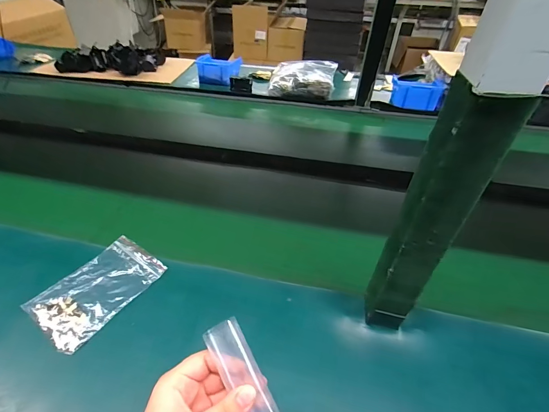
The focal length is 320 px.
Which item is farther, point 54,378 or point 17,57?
point 17,57

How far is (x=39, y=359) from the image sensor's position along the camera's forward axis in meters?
0.35

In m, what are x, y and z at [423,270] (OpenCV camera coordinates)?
(0.147, 0.064, 0.328)

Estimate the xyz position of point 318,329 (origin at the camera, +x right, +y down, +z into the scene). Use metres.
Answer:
(0.053, 0.153, 0.398)

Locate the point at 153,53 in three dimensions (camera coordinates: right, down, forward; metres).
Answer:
(-0.411, -0.514, 1.055)

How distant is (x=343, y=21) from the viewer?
2036 millimetres

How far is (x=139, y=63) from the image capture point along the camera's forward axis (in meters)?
1.02

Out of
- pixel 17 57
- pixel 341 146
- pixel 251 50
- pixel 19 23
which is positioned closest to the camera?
pixel 341 146

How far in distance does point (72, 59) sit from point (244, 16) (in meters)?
1.60

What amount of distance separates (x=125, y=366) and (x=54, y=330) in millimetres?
103

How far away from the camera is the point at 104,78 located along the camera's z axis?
1.01 metres

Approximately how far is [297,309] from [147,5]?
2.74m

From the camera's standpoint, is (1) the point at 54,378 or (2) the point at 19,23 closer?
(1) the point at 54,378

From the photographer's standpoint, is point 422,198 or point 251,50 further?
point 251,50

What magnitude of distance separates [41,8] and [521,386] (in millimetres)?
1982

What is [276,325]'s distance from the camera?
40.3 cm

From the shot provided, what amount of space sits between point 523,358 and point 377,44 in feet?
2.27

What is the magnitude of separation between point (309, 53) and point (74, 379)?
2.43m

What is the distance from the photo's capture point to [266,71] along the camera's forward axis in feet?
3.51

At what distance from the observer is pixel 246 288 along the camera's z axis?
43.8 cm

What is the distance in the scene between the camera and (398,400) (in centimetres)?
35.1

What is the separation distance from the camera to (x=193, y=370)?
26.7 cm

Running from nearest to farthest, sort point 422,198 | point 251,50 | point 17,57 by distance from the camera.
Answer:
point 422,198 < point 17,57 < point 251,50
